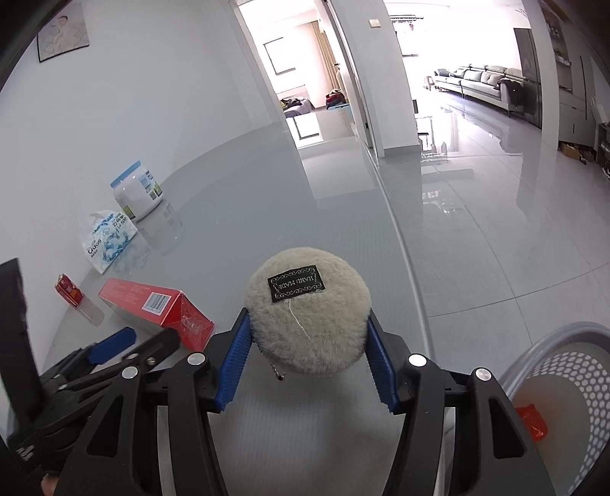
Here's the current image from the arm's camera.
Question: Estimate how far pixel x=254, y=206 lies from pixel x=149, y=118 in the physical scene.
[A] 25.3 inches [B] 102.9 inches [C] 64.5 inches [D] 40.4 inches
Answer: [D] 40.4 inches

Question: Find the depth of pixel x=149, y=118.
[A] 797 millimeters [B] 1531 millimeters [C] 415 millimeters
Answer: [A] 797 millimeters

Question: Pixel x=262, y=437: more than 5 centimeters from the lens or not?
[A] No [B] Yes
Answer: [B] Yes

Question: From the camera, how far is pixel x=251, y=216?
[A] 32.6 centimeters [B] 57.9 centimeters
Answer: [A] 32.6 centimeters

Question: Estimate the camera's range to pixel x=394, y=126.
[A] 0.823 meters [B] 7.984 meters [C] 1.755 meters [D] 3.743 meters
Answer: [C] 1.755 meters

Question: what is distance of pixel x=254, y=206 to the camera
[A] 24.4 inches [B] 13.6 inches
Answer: [B] 13.6 inches

